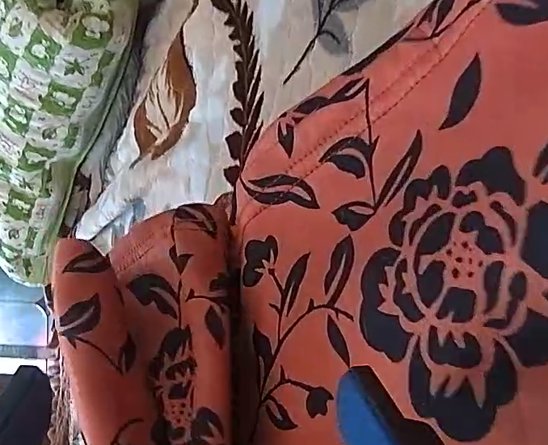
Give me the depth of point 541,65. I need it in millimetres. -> ~112 mm.
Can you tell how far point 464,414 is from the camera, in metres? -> ~0.117 m.
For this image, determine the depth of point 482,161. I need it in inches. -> ~5.1 in.
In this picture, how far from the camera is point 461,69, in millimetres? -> ~142 mm.
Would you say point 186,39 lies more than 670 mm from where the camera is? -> Nope.
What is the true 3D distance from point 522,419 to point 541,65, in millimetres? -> ~88 mm.
